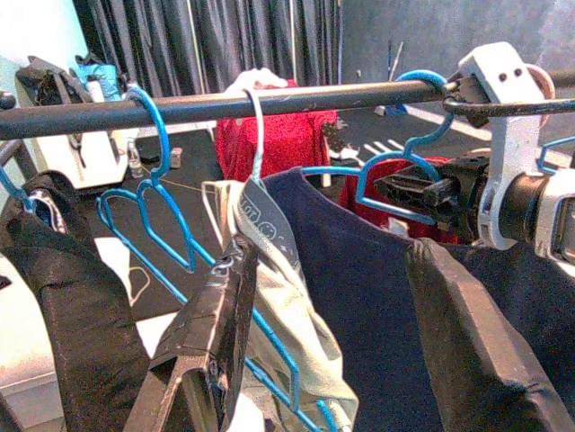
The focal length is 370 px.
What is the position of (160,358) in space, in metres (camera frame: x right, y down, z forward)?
(-0.024, 0.026, 0.066)

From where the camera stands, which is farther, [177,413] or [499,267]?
[499,267]

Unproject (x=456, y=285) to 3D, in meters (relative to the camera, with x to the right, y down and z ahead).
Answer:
(0.036, 0.015, 0.078)

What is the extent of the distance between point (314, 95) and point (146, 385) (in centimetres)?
22.6

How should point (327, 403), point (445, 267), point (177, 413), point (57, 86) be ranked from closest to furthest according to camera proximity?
point (177, 413) < point (445, 267) < point (327, 403) < point (57, 86)

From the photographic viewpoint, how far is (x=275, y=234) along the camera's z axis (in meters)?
0.240

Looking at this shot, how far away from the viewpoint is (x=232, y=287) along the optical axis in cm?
8.2

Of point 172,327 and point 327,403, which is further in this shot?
point 327,403

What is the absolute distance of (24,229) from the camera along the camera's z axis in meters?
0.241

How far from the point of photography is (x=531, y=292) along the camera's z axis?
28.0cm

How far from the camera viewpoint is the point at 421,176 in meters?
0.314

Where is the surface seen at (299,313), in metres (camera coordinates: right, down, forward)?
(0.007, 0.064, 0.235)

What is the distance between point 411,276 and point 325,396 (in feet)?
0.538

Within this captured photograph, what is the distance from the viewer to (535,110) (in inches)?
8.11

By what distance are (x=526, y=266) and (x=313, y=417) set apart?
0.648ft

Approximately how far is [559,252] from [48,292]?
34.1cm

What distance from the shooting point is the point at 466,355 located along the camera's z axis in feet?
0.225

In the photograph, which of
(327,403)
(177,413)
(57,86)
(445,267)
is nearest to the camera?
(177,413)

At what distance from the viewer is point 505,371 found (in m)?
0.062

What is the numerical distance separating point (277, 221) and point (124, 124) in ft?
0.377

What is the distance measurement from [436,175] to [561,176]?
8.4 cm

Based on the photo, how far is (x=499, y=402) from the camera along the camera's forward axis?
0.201 ft

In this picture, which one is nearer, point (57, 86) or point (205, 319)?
point (205, 319)
